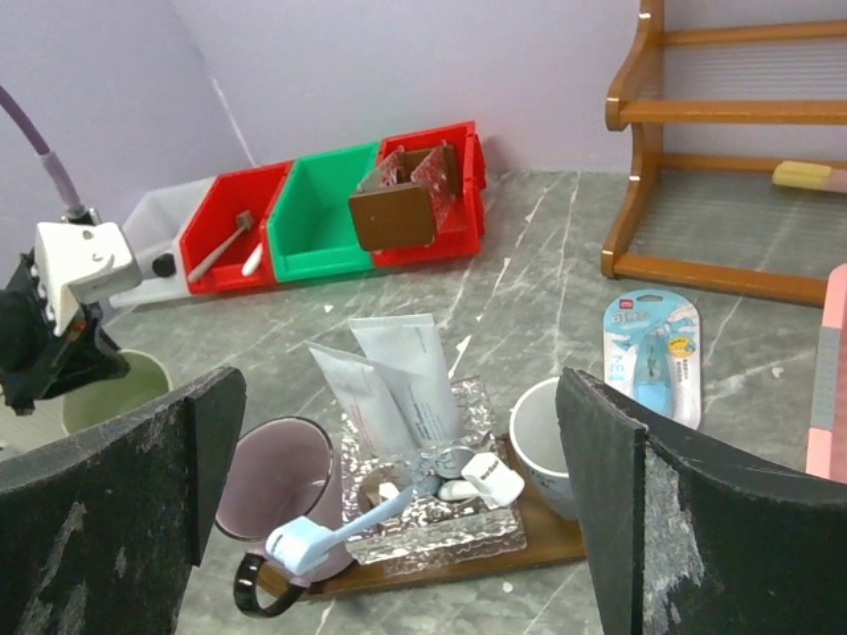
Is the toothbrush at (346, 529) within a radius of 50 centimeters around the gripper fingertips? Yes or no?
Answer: Yes.
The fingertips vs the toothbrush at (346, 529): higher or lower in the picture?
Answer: Higher.
